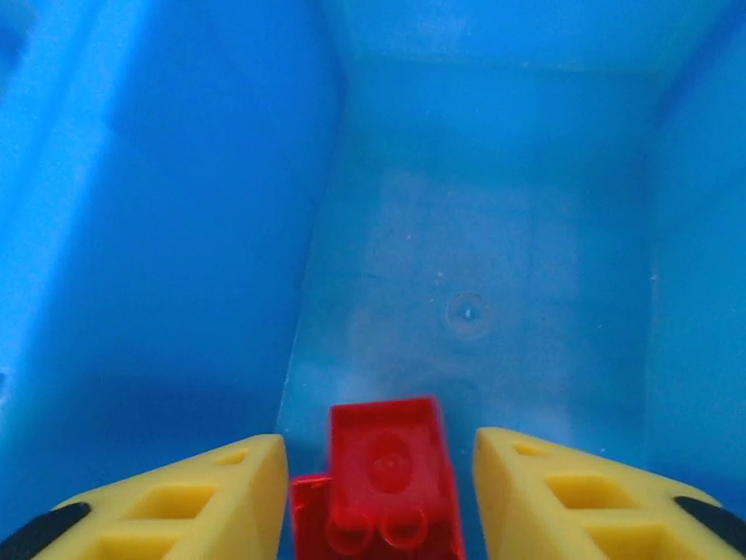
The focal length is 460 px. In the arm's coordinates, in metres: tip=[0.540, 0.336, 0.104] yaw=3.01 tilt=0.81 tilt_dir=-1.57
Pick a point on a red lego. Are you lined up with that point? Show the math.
Red lego: at (385, 478)
Going straight down, the gripper lands at: (396, 452)
Error right in the image ~ -0.004 m
Error up in the image ~ -0.008 m
Image right, in the arm's axes = (cos(yaw), sin(yaw)) = (cos(3.01), sin(3.01)) = (-0.991, 0.131)
Image up, in the arm's axes = (-sin(yaw), cos(yaw)) = (-0.131, -0.991)
Move = error right * image right + error up * image up = -0.004 * (-0.991, 0.131) + (-0.008) * (-0.131, -0.991) = (0.005, 0.007) m
Goal = tip + move = (0.540, 0.336) + (0.005, 0.007) = (0.545, 0.343) m
Distance to move = sqrt(0.005**2 + 0.007**2) = 0.009 m
Lined up (within 0.02 m)? 0.009 < 0.02, so yes
